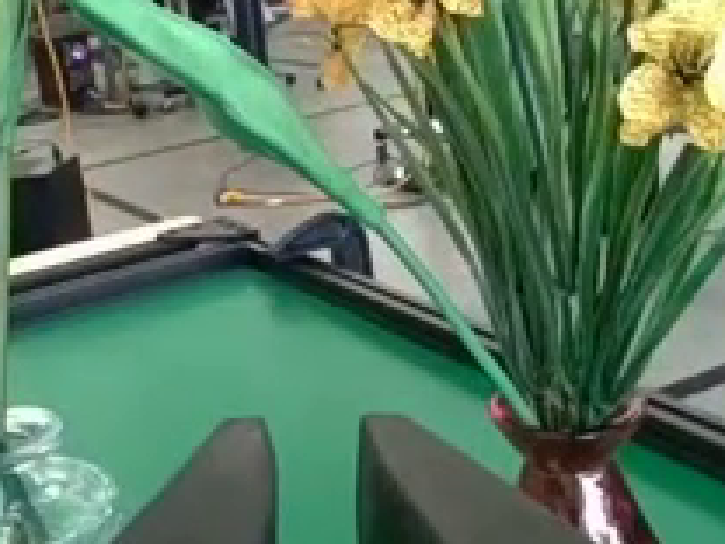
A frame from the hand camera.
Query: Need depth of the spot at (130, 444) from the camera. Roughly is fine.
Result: 58 centimeters.
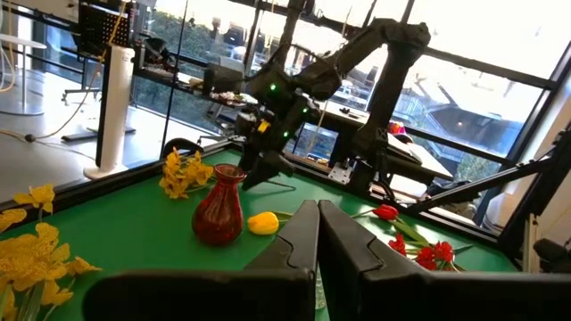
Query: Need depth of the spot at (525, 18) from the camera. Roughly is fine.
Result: 237 centimeters.
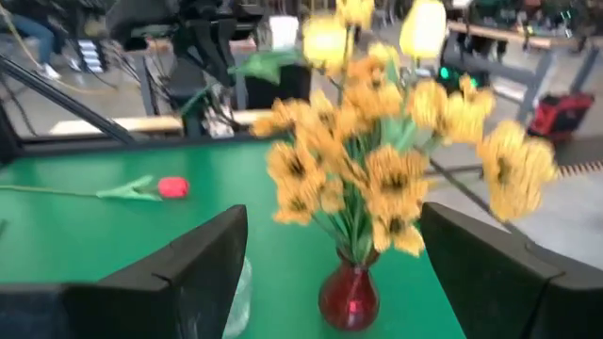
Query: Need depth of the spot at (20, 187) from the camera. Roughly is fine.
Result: 55 centimeters.
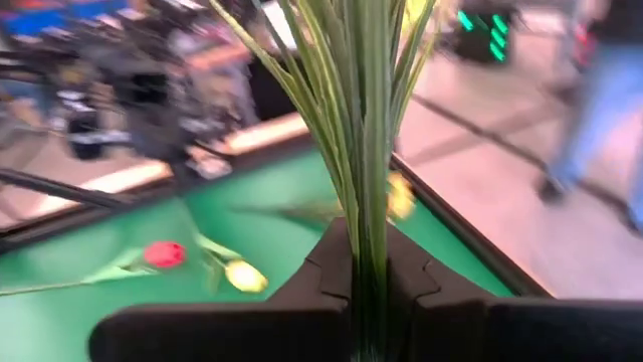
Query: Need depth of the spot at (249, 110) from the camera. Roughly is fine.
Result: 214 centimeters.
